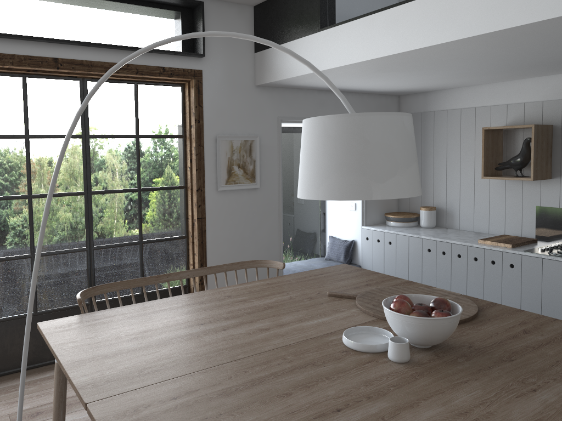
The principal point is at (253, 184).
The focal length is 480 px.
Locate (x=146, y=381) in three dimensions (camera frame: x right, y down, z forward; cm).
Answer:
(-38, 71, 173)

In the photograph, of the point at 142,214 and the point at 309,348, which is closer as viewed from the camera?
the point at 309,348

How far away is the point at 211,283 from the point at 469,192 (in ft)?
8.62

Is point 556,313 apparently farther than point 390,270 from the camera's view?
No

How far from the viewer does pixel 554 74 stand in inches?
158

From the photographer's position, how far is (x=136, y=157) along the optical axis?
392cm

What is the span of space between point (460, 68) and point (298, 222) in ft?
8.07

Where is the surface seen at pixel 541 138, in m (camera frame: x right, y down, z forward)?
(2.35, -0.38, 3.95)

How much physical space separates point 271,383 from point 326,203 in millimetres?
4012

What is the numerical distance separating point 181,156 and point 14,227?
1.39 metres

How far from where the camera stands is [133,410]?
1.54 meters

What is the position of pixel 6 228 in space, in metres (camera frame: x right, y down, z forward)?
(-1.74, 0.31, 3.43)

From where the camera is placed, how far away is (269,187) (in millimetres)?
4466

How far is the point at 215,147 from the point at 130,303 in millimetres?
1466

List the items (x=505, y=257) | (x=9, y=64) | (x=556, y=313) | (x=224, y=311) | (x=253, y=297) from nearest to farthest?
(x=224, y=311) < (x=253, y=297) < (x=9, y=64) < (x=556, y=313) < (x=505, y=257)

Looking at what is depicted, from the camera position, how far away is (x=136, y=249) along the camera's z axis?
3.96m

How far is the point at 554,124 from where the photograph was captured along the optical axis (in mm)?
4025

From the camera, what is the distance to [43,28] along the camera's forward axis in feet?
11.4

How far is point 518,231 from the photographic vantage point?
4.32 m

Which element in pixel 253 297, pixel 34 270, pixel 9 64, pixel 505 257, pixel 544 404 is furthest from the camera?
pixel 505 257

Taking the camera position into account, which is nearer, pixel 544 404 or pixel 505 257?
pixel 544 404

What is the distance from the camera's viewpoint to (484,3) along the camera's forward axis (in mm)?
2502

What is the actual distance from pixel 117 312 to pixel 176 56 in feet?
7.24
